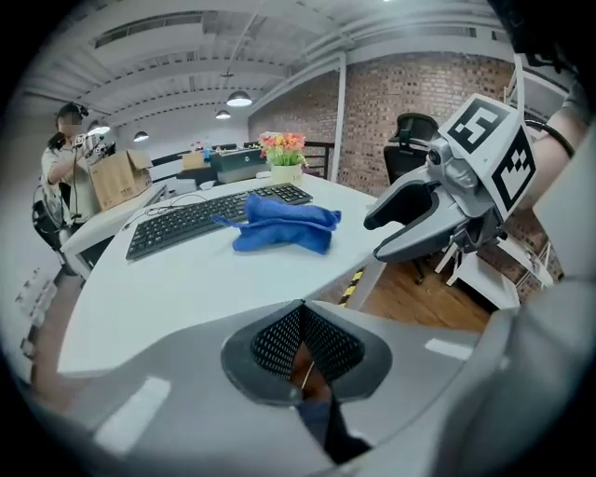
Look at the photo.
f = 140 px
- Say how much deeper the keyboard seen at x=201, y=215 sits than the spot at pixel x=169, y=257.
- 75 millimeters.
- What's the distance to the cloth seen at x=278, y=224 from the camera position?
- 198 millimeters.
- Can you tell how far the spot at pixel x=193, y=139 is from the camera?
- 3426 millimeters.
- What's the camera's distance to the spot at pixel x=424, y=252?
- 124 millimeters.
